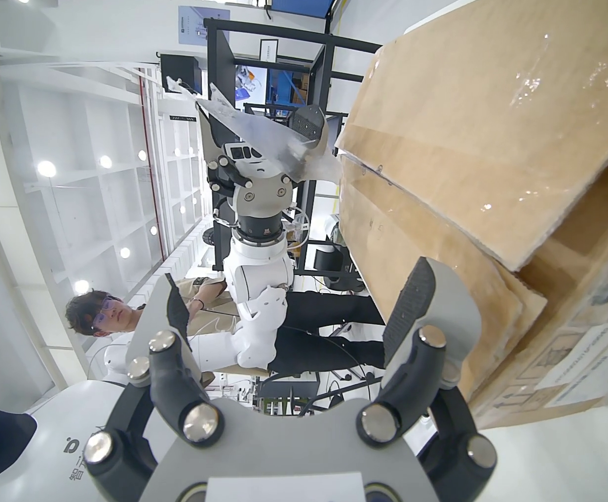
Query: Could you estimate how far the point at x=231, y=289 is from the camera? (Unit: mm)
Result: That's 380 mm.
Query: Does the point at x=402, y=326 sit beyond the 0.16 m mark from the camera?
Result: no
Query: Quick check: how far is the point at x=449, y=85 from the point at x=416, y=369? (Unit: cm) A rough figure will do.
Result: About 16 cm apart.
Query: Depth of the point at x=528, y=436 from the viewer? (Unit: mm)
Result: 226 mm, roughly.
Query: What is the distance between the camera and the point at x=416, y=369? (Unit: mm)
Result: Roughly 65 mm.
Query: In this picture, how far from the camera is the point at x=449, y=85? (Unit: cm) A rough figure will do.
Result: About 14 cm from the camera.
